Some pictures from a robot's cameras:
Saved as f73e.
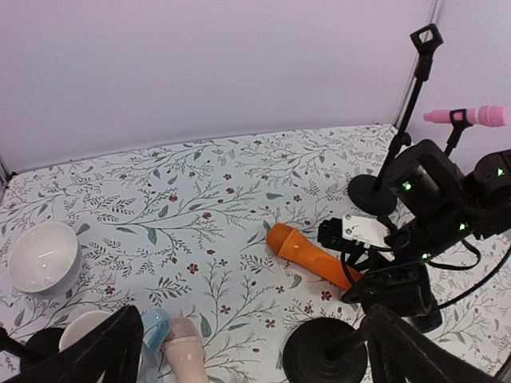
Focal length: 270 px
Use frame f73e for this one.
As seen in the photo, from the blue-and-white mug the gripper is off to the right.
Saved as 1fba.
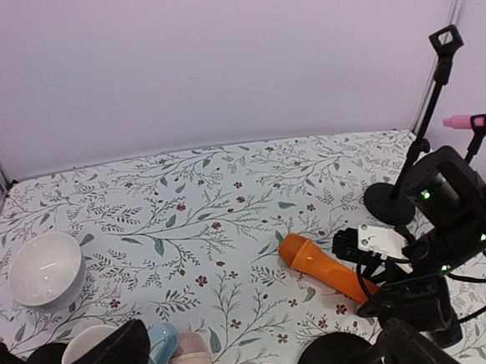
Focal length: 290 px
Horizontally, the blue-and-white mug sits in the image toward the left.
